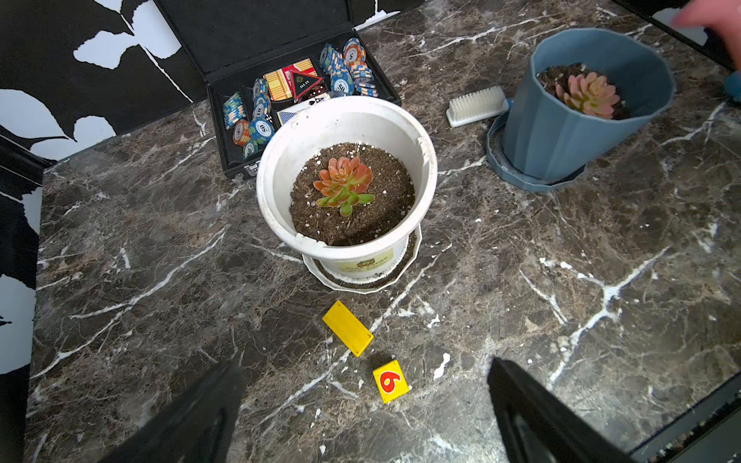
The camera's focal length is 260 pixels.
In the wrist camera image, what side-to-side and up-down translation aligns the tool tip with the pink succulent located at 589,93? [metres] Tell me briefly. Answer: 0.254m to the right and 0.080m up should do it.
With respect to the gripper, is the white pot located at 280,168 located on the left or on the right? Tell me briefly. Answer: For the white pot located at 280,168, it's left.
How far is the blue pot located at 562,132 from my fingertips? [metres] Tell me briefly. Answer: 0.313m.
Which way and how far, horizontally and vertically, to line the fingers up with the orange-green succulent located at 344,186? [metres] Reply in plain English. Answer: 0.019m to the left and 0.003m up in the end effector's frame.
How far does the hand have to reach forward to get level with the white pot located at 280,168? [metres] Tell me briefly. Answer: Looks like 0.194m.
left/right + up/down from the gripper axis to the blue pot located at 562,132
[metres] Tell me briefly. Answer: Move 0.212m to the right and 0.046m up.
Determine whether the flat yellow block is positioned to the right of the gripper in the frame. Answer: nope
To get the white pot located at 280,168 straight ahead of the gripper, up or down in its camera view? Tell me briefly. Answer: Move up in the image.
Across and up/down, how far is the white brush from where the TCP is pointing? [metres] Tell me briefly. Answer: Shift it 0.173m to the right and 0.062m up.
